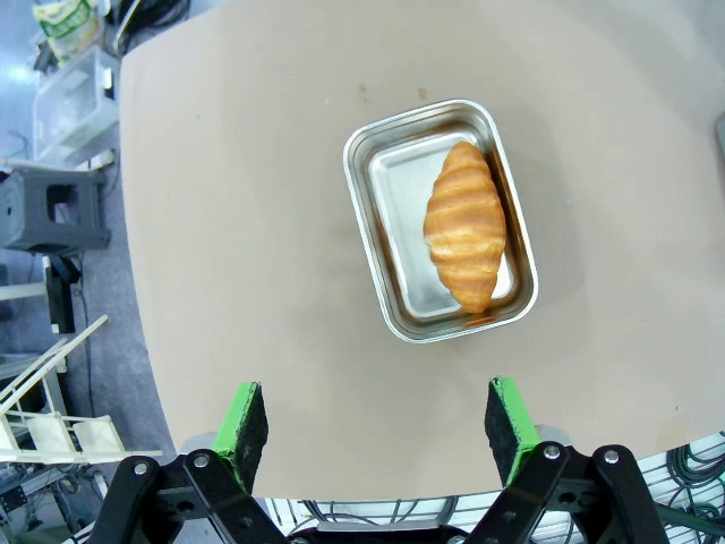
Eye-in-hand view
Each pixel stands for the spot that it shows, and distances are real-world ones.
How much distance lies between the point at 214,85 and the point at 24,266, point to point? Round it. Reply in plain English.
Straight-line distance, the point at 214,85 to the point at 24,266: 216 centimeters.
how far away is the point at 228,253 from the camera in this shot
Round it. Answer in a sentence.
The point at 228,253 sits 42 centimeters from the camera.
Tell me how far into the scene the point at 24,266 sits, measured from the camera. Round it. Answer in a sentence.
The point at 24,266 lies at roughly 173 centimeters from the camera.
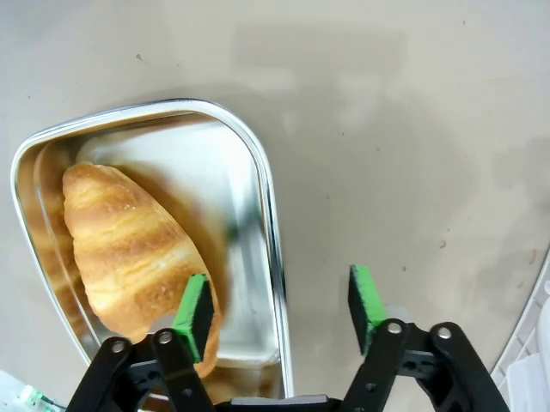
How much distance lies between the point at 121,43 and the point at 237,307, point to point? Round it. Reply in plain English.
Straight-line distance, the point at 121,43 to the point at 237,307: 17 centimeters.
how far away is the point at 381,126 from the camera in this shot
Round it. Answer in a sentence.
The point at 381,126 sits 14 centimeters from the camera.
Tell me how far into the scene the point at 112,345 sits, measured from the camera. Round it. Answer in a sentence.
The point at 112,345 lies at roughly 9 centimeters from the camera.
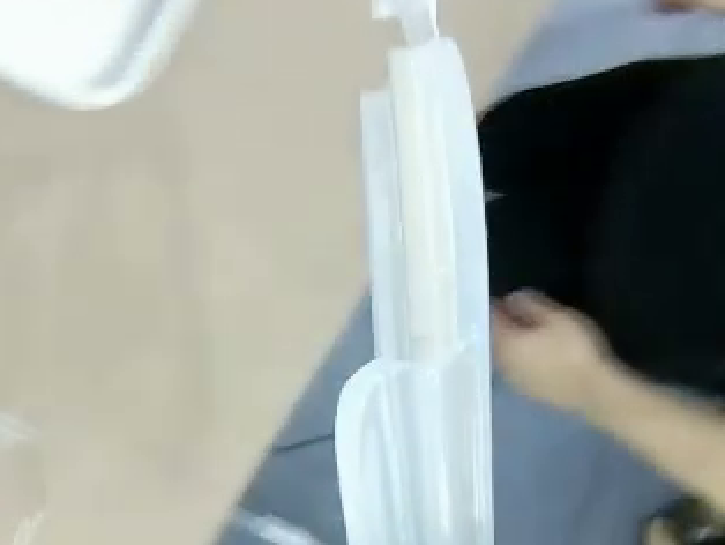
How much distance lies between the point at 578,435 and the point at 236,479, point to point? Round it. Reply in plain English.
Straight-line distance, the point at 578,435 to the point at 236,479: 158 centimeters.
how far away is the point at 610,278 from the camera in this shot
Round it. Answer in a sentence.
The point at 610,278 sits 72 centimeters from the camera.
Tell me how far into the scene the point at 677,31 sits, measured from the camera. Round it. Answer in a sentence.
The point at 677,31 lies at roughly 188 centimeters from the camera.
